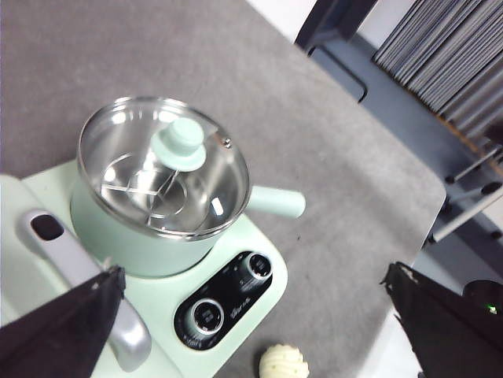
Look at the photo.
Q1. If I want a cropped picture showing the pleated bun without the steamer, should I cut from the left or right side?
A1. left

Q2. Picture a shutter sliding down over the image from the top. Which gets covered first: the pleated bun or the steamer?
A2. the steamer

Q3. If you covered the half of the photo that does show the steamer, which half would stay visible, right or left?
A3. right

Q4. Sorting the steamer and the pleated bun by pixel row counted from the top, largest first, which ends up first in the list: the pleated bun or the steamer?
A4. the pleated bun

